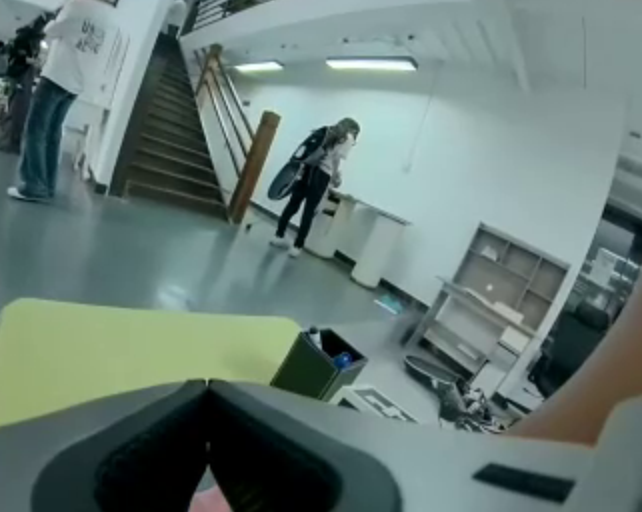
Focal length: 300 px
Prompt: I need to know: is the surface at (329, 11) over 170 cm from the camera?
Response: Yes

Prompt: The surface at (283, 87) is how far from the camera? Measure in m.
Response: 4.143

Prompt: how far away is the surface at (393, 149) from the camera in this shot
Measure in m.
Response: 3.396

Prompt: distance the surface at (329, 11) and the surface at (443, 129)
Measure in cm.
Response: 162.7

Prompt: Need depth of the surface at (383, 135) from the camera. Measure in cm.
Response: 344.5

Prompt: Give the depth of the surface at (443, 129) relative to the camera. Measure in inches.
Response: 123.4

